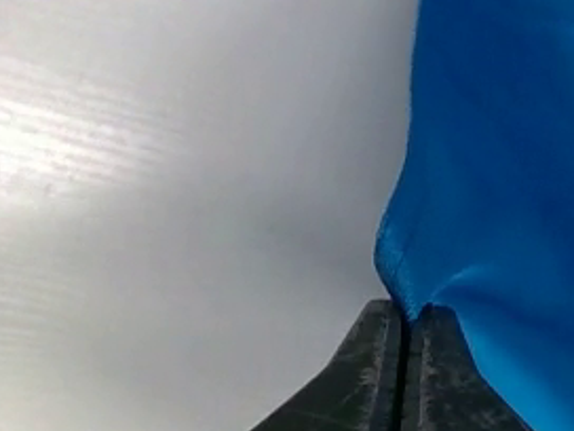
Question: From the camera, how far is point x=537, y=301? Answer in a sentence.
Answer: It's about 0.353 meters away.

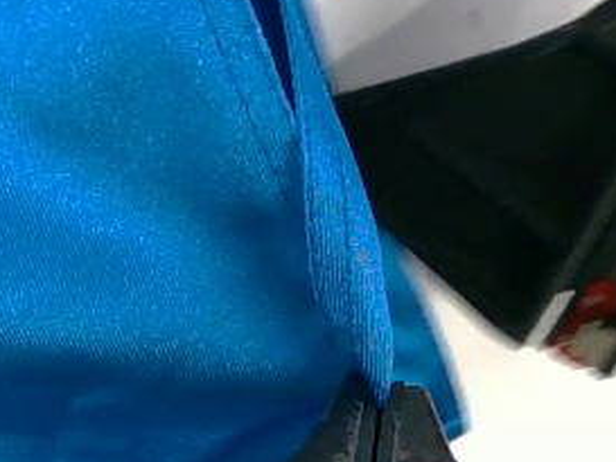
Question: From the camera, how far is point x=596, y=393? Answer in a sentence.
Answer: It's about 0.308 meters away.

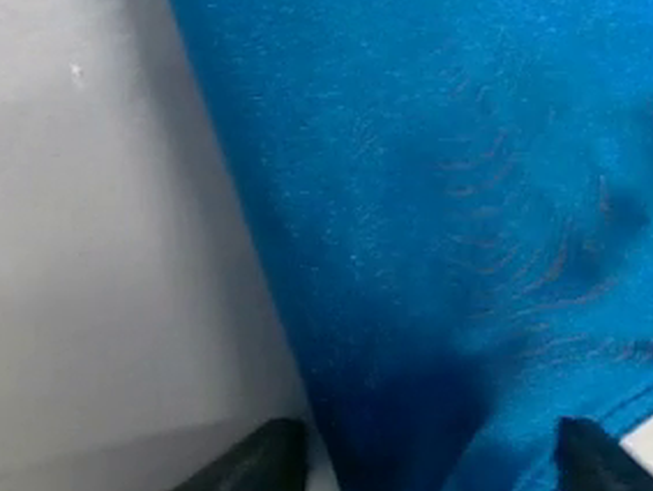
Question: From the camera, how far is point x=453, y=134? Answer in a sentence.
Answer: It's about 0.146 meters away.

